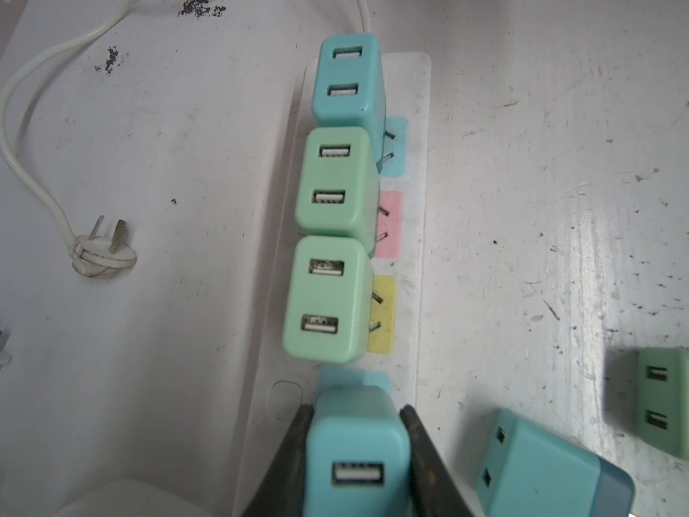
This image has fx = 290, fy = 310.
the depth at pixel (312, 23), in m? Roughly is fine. Pixel (312, 23) sits about 0.23 m away.
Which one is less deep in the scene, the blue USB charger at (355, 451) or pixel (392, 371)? The nearer one is the blue USB charger at (355, 451).
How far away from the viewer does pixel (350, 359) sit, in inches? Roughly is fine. Its depth is about 4 in.
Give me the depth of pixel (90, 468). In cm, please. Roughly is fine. 18 cm, roughly.
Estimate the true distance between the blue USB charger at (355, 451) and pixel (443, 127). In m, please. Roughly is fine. Roughly 0.18 m.
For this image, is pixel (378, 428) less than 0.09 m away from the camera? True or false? True
